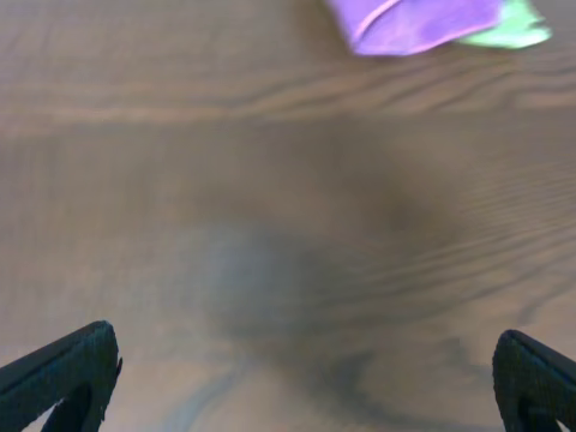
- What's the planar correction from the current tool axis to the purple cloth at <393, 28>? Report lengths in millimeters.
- It's 75mm to the right and 78mm up in the gripper's frame.
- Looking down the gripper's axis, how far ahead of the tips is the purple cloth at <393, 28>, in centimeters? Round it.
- 30cm ahead.
